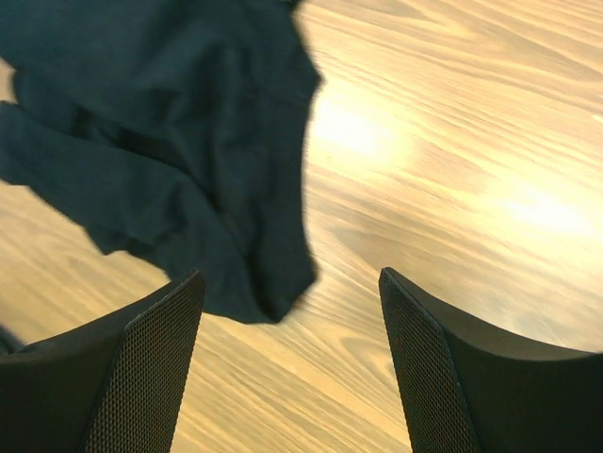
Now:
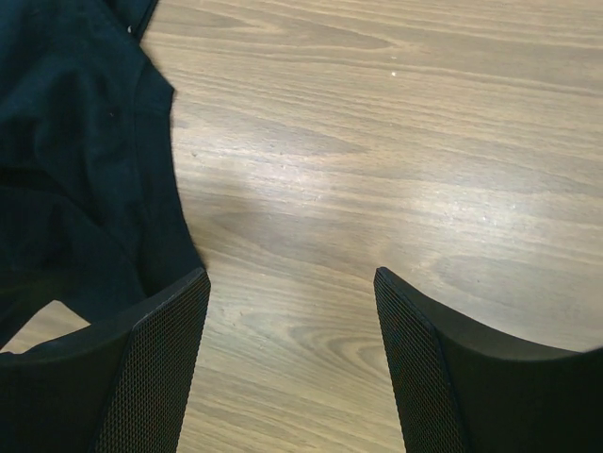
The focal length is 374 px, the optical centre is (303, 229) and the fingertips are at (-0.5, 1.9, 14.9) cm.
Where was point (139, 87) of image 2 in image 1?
[284, 70]
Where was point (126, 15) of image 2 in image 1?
out of view
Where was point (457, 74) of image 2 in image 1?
out of view
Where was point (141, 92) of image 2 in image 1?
[285, 76]
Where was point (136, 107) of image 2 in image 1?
[276, 92]
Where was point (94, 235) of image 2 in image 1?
[211, 222]
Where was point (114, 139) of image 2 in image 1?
[248, 123]
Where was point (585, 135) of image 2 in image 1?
out of view
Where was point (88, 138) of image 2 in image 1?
[222, 118]
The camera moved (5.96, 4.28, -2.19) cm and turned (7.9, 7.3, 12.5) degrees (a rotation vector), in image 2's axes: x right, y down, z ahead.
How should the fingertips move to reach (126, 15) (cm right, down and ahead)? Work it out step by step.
Same point in image 1: out of view, so can't triangulate
Depth by eye ≈ 27.8 cm
Right of the camera ≈ -13.3 cm
Down from the camera ≈ -16.1 cm
From the fingertips = (right, down, depth) - fingertips = (-13.3, -16.1, 27.8) - (-0.5, 1.9, 14.9) = (-12.8, -18.0, 12.9) cm
Between the fingers? no
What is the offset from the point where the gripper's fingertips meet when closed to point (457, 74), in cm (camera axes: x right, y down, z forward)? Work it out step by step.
Same point in image 1: out of view, so can't triangulate
Depth by eye ≈ 24.2 cm
Right of the camera ≈ 10.1 cm
Down from the camera ≈ -10.1 cm
From the fingertips = (right, down, depth) - fingertips = (10.1, -10.1, 24.2) - (-0.5, 1.9, 14.9) = (10.6, -12.0, 9.3) cm
Between the fingers? no
